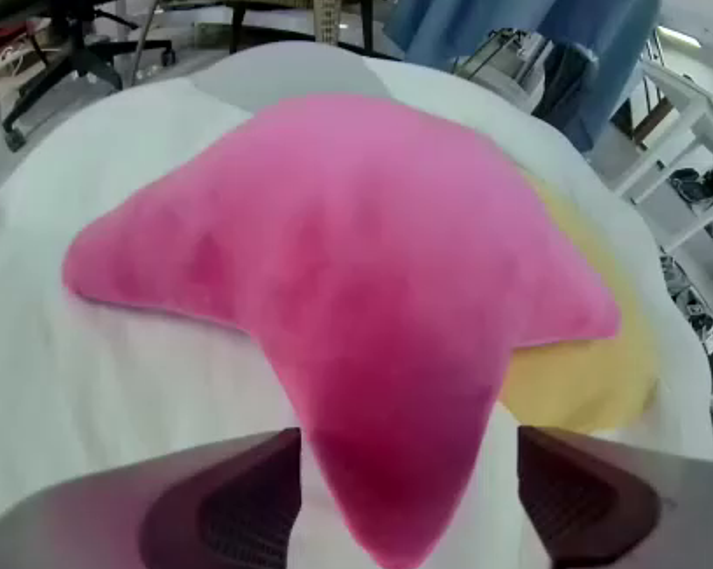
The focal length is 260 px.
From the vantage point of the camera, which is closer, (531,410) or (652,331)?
(531,410)

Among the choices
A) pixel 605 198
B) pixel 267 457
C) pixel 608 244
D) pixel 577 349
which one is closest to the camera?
pixel 267 457

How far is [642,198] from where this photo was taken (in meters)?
1.21

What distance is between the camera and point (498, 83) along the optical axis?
35.33 inches

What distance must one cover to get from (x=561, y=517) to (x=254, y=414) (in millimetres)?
156

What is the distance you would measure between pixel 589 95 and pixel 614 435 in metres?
0.64

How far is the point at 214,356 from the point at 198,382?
0.02m

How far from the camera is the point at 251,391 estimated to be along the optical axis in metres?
0.15

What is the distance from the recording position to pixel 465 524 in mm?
129

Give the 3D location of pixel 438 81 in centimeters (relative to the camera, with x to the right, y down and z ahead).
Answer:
(13.4, -38.2, 40.8)

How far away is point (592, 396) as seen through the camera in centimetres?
16.7

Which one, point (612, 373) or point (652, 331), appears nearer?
point (612, 373)

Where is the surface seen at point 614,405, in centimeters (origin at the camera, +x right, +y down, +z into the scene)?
(23.8, 11.6, 16.0)

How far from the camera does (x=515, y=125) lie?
1.276 ft

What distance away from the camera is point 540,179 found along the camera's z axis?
330 mm

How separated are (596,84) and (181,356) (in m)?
0.74

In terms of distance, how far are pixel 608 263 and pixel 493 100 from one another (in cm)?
37.8

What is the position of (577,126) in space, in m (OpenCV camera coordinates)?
(0.481, -0.379, 0.422)

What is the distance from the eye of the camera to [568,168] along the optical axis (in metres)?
0.35

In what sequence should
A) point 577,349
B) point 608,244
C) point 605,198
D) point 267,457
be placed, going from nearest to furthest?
point 267,457 → point 577,349 → point 608,244 → point 605,198

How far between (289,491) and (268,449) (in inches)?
0.75

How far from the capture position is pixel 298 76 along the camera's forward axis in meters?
0.34
